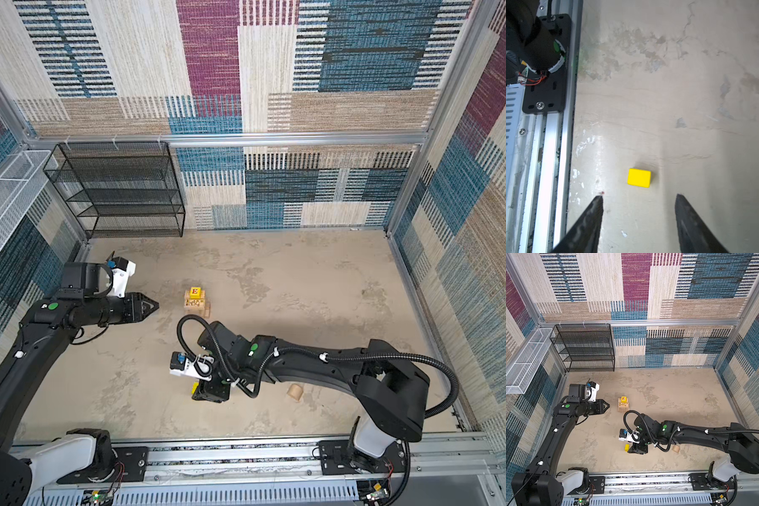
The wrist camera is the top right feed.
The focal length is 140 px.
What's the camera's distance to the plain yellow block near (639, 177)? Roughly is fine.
Around 183 mm.
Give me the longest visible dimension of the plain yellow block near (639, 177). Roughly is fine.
Around 30 mm.
